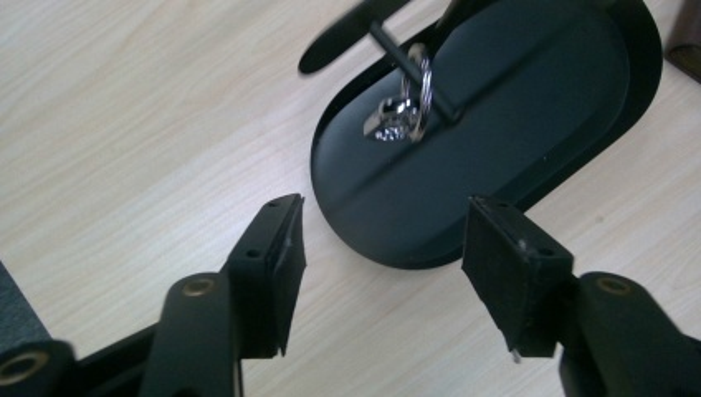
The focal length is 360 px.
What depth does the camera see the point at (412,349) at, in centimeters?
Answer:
The depth is 27.9 centimeters.
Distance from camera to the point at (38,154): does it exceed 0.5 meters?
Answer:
Nope
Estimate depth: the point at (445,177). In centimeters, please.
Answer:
I'd estimate 28.9 centimeters.
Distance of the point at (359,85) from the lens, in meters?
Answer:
Estimated at 0.281 meters.
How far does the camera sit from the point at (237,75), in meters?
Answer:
Roughly 0.286 meters from the viewpoint.
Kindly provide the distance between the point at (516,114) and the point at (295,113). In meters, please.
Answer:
Best guess: 0.180 meters.
